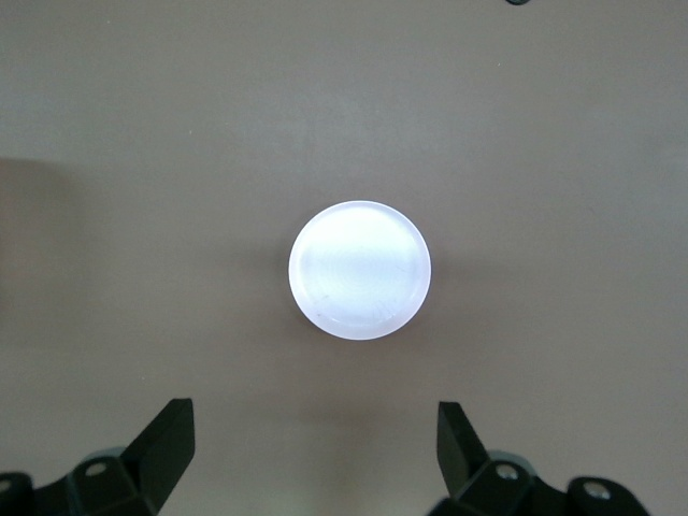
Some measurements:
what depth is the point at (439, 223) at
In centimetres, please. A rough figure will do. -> 54 cm
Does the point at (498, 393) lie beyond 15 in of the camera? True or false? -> true
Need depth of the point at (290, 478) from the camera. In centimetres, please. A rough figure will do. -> 61 cm
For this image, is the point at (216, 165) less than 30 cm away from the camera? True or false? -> false
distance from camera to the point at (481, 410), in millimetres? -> 584 mm
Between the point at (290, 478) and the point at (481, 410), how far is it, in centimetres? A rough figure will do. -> 29 cm
